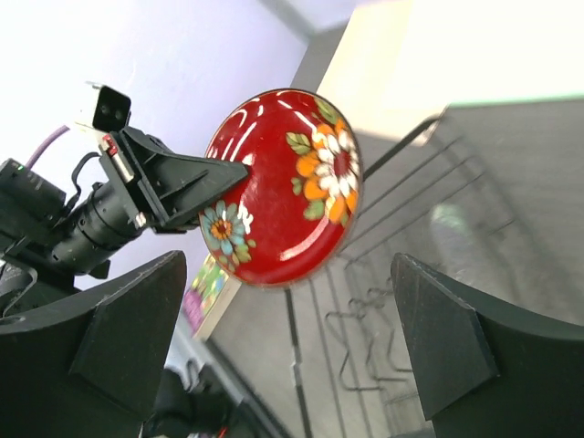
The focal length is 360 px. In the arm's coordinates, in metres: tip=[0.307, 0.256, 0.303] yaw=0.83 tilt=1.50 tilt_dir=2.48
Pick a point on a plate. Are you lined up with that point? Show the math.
Plate: at (283, 187)
Going straight down, the gripper lands at: (516, 364)
Offset right in the picture ≈ -0.062 m
Offset up in the picture ≈ 0.106 m
Picture right, in the arm's axes = (cos(yaw), sin(yaw)) = (cos(0.83), sin(0.83)) = (0.675, 0.738)
Picture up, in the arm's axes = (-sin(yaw), cos(yaw)) = (-0.738, 0.675)
Move = offset right × picture right + offset up × picture up = -0.062 × (0.675, 0.738) + 0.106 × (-0.738, 0.675) = (-0.120, 0.026) m
Goal = tip + move = (0.307, 0.256) + (-0.120, 0.026) = (0.187, 0.282) m
Length of the move = √((-0.120)² + 0.026²) = 0.123 m
Lined up (within 0.02 m)? 0.123 ≥ 0.02, so no
